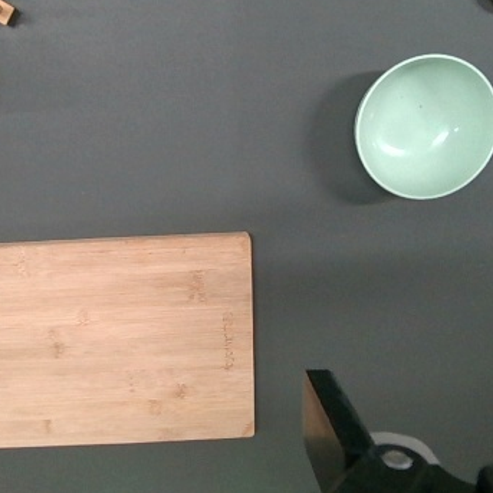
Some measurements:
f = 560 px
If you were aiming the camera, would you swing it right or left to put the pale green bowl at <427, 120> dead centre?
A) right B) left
A

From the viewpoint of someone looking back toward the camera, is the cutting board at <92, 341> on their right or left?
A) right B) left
A

